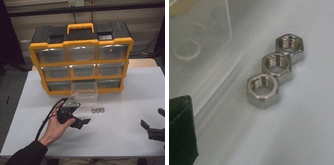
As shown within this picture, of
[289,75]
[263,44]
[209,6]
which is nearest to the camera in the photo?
[289,75]

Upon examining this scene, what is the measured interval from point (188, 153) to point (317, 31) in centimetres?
16.7

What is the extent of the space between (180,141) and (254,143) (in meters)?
0.092

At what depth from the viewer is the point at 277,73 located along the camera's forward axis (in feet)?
0.614

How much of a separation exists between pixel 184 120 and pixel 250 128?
0.311 ft

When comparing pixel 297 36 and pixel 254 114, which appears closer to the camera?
pixel 254 114

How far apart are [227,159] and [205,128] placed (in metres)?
0.026

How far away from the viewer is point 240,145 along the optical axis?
167 millimetres

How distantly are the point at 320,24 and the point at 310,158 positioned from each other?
118 mm

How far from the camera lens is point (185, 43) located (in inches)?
8.64

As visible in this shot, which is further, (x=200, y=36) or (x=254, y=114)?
(x=200, y=36)

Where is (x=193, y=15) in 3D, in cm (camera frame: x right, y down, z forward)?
(-4.8, -5.6, 23.8)

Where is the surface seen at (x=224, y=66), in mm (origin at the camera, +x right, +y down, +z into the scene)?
(-19, -11, 204)

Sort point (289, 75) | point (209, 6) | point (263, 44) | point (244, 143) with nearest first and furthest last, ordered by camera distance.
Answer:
point (244, 143) → point (289, 75) → point (263, 44) → point (209, 6)

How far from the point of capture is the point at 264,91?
0.188 m

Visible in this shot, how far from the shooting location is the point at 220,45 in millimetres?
216

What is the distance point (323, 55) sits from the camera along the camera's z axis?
0.206 metres

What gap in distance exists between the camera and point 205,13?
0.240m

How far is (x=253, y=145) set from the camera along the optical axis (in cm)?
16.7

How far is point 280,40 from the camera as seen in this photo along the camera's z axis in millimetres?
202

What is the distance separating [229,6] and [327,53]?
3.80 inches

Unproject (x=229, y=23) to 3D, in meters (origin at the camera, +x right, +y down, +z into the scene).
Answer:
(-0.017, -0.049, 0.229)

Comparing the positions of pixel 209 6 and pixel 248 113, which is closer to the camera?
pixel 248 113
